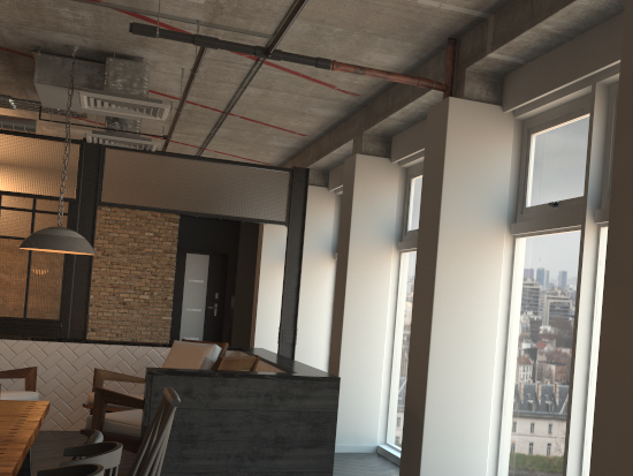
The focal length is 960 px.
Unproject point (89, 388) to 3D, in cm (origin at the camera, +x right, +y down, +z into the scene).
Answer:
(-197, 140, 966)

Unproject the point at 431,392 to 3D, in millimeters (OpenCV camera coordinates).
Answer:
(699, 966, 6060)

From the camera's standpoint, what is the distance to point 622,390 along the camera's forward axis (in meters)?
3.55

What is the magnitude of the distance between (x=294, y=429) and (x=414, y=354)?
36.1 inches

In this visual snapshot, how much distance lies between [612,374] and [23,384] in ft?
22.9

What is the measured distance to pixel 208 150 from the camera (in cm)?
1284

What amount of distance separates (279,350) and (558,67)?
19.6 feet

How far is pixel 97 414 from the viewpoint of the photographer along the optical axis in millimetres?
7069

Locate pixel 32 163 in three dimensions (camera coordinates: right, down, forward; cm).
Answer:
(-256, -68, 1043)

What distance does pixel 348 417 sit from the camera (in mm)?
8789

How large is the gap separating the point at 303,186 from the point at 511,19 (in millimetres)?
5552

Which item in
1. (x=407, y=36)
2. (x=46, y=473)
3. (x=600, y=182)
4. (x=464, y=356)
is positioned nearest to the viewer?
(x=46, y=473)

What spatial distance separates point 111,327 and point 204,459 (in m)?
9.00

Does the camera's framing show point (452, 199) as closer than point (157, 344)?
Yes

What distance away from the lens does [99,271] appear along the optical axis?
49.8ft

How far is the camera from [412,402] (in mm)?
6319

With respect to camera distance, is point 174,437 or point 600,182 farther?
point 174,437

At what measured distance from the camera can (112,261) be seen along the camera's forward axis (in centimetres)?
1521

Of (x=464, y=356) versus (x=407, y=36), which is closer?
(x=464, y=356)

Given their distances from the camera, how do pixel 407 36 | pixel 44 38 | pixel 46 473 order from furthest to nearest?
1. pixel 44 38
2. pixel 407 36
3. pixel 46 473

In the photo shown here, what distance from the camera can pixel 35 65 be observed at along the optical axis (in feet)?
27.9

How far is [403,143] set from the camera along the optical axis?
28.3ft

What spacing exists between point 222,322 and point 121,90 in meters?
10.1
